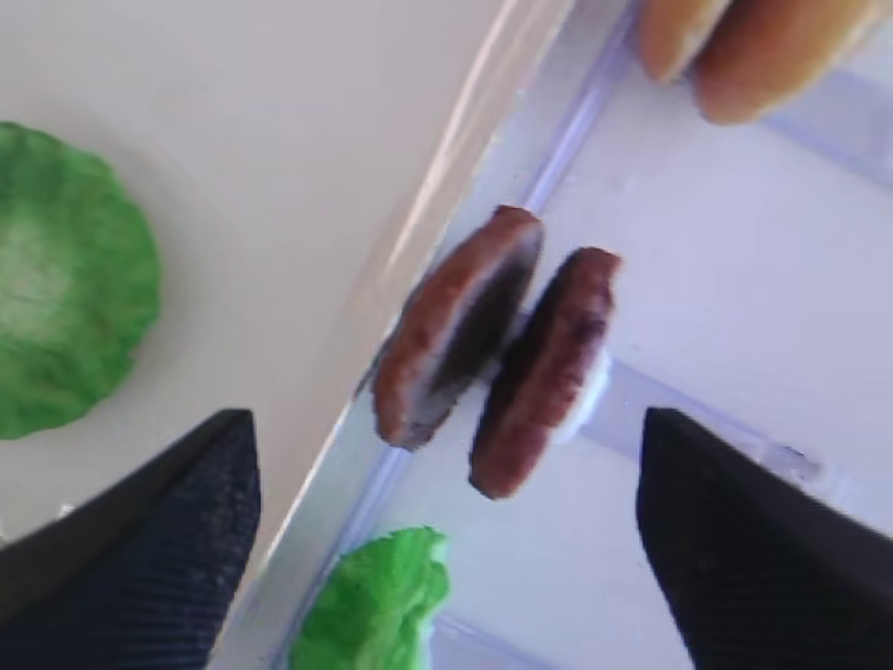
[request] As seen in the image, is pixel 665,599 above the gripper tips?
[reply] No.
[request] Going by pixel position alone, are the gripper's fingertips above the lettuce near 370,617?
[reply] Yes.
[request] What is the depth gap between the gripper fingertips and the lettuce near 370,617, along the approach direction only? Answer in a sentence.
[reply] For the fingertips to be even with the lettuce near 370,617, the arm must advance 3.6 in.
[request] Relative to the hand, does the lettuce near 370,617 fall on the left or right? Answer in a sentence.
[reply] Relative to the gripper, the lettuce near 370,617 is on the left.
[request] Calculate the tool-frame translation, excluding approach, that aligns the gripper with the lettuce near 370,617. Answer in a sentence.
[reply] Aligning the claw with the lettuce near 370,617 in the gripper frame takes 1.1 in to the left and 5.1 in down.
